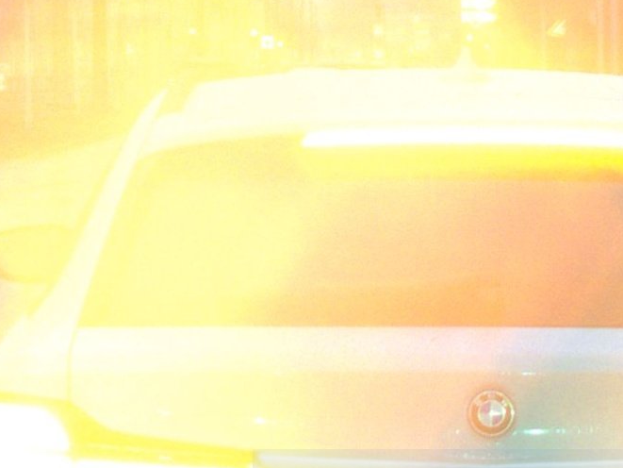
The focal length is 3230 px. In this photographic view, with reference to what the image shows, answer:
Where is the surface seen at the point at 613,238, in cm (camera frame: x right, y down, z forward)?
(46, 1, 491)

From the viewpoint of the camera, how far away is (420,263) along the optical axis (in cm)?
493

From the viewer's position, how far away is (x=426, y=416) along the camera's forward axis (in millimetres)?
4880

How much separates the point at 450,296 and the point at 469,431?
0.67ft

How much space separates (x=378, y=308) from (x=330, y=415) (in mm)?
177

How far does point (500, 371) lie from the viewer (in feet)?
16.1

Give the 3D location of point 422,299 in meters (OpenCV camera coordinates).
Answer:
(0.17, 0.10, 4.88)

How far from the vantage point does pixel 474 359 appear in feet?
16.1

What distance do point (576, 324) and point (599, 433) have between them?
0.17m

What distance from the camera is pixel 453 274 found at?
16.1 ft

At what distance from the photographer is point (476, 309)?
4.91 meters

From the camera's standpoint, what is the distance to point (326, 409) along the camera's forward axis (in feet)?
16.0

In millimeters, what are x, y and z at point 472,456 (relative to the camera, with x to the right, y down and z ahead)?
(243, 331, 4871)

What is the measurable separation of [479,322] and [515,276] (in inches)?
3.5

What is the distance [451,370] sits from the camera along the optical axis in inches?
193

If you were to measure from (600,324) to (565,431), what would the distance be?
17cm

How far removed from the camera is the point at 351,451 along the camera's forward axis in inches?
192

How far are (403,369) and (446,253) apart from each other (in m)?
0.19
